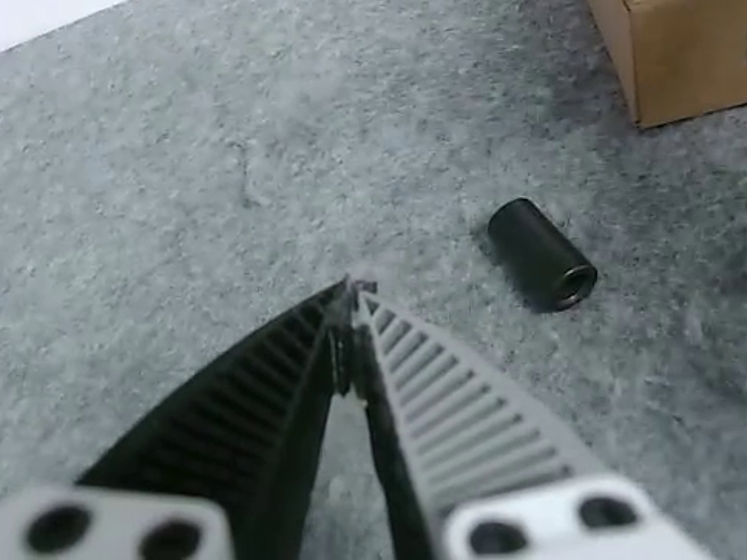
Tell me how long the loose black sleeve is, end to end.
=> Approx. 1.5 in
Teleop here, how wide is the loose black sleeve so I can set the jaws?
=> Approx. 0.9 in
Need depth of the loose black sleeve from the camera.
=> Approx. 8.0 in
